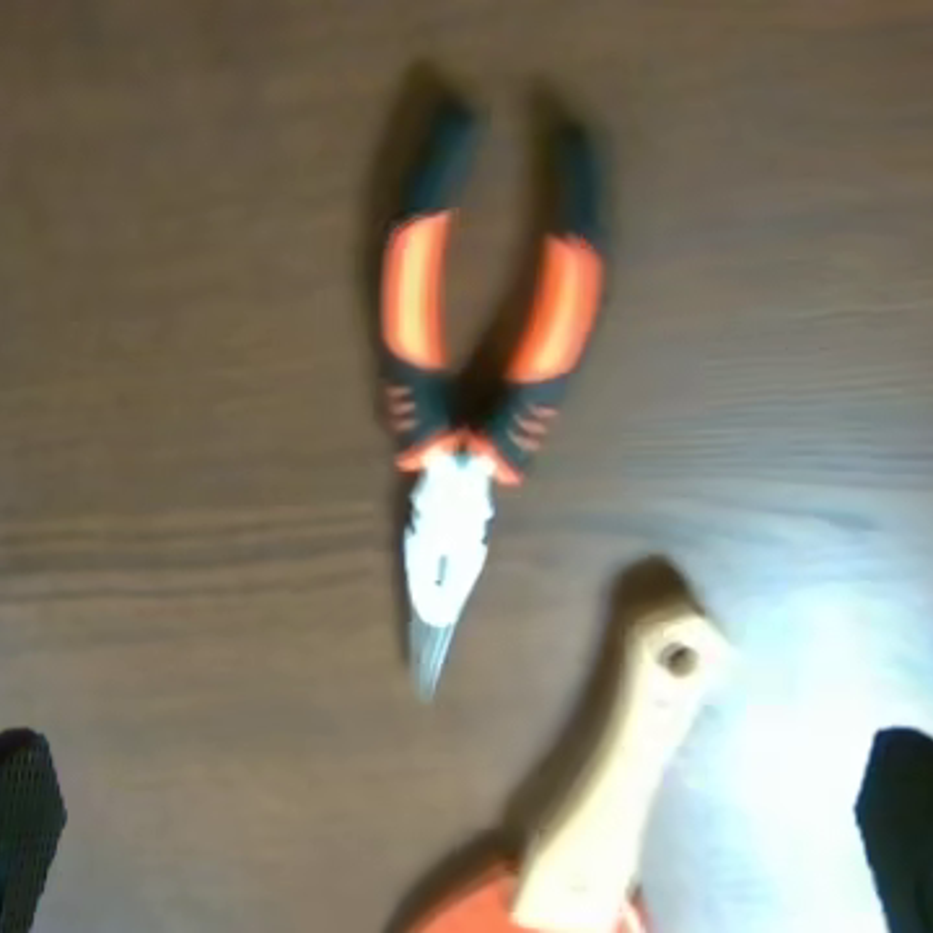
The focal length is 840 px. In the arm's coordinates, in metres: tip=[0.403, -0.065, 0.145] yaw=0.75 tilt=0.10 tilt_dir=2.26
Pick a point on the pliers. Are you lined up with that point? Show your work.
Pliers: at (470, 454)
Going straight down, the gripper lands at: (448, 428)
Offset right in the picture ≈ 0.005 m
Offset up in the picture ≈ -0.008 m
Picture right, in the arm's axes = (cos(yaw), sin(yaw)) = (cos(0.75), sin(0.75)) = (0.732, 0.682)
Picture up, in the arm's axes = (-sin(yaw), cos(yaw)) = (-0.682, 0.732)
Move = offset right × picture right + offset up × picture up = 0.005 × (0.732, 0.682) + (-0.008) × (-0.682, 0.732) = (0.009, -0.002) m
Goal = tip + move = (0.403, -0.065) + (0.009, -0.002) = (0.412, -0.067) m
Distance to move = √(0.009² + (-0.002)²) = 0.009 m
Lined up (within 0.02 m)? 0.009 < 0.02, so yes
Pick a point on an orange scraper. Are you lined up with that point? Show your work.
Orange scraper: at (563, 892)
Going straight down, the gripper lands at: (448, 428)
Offset right in the picture ≈ 0.039 m
Offset up in the picture ≈ -0.159 m
Picture right, in the arm's axes = (cos(yaw), sin(yaw)) = (cos(0.75), sin(0.75)) = (0.732, 0.682)
Picture up, in the arm's axes = (-sin(yaw), cos(yaw)) = (-0.682, 0.732)
Move = offset right × picture right + offset up × picture up = 0.039 × (0.732, 0.682) + (-0.159) × (-0.682, 0.732) = (0.137, -0.090) m
Goal = tip + move = (0.403, -0.065) + (0.137, -0.090) = (0.540, -0.155) m
Distance to move = √(0.137² + (-0.090)²) = 0.164 m
Lined up (within 0.02 m)? 0.164 ≥ 0.02, so no
